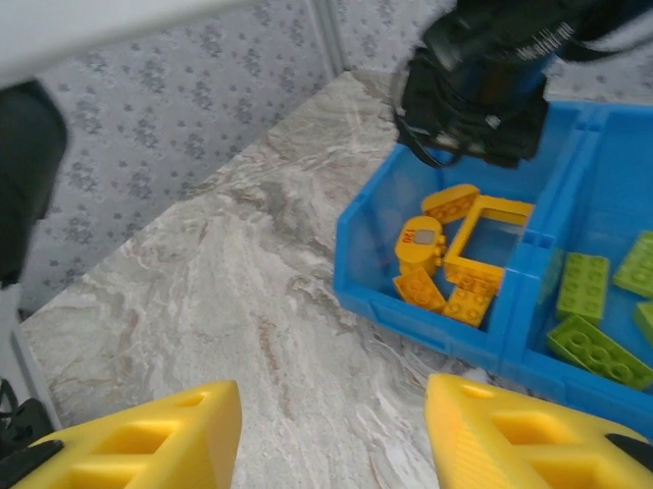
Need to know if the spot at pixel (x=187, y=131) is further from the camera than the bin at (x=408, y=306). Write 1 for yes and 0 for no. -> 1
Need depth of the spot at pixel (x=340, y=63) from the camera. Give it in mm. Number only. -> 829
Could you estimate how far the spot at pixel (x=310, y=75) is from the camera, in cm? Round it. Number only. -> 82
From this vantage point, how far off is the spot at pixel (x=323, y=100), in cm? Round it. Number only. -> 74
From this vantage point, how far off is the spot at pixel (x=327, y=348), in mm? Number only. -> 389
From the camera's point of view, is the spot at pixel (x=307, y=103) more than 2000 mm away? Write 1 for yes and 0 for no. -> 0
